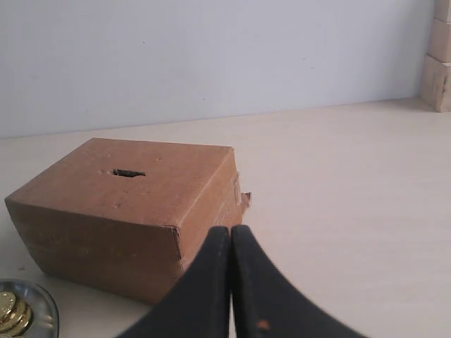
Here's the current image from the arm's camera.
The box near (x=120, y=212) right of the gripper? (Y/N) N
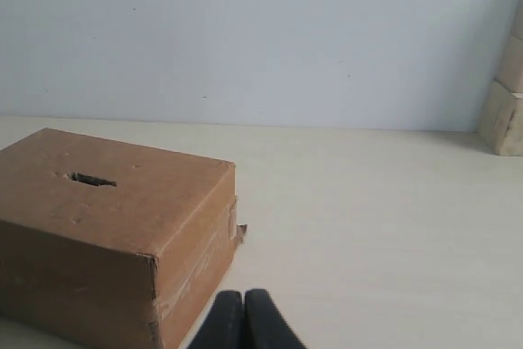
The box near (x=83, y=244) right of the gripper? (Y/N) N
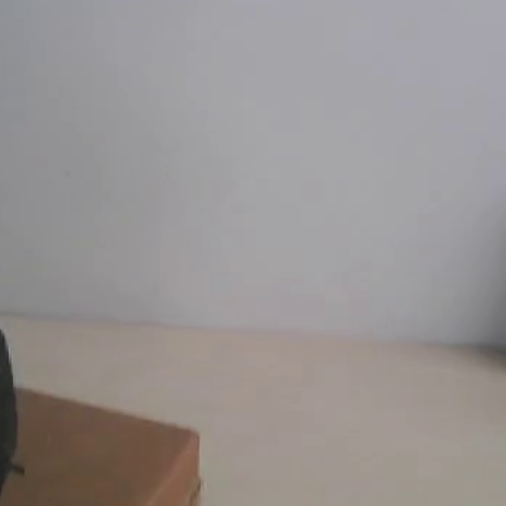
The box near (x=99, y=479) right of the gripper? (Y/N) N
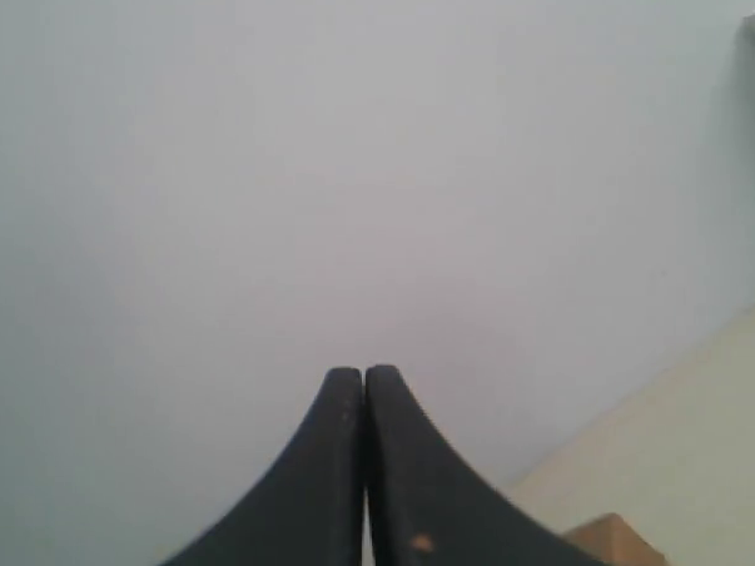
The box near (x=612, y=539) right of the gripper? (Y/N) Y
